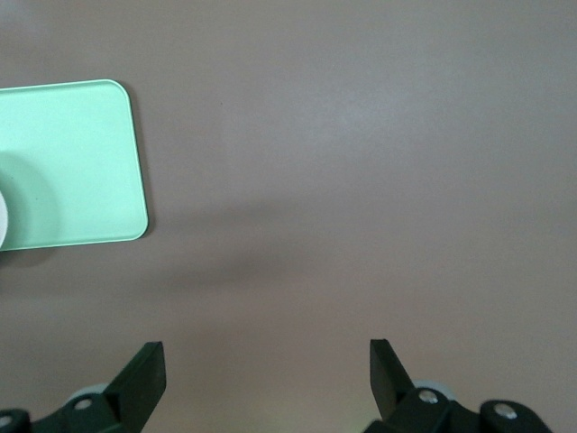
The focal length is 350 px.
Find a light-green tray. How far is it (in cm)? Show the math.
Location: (70, 179)
Edges: (61, 84), (74, 244)
Size in pixels = √((74 − 61)² + (244 − 84)²) = 161 px
Actual size ≈ 26.8 cm
Depth = focal length × actual size / size in pixels = 350 × 26.8 / 161 = 58.3 cm
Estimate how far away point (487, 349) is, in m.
0.63
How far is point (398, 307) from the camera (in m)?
0.62
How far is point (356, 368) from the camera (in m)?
0.64
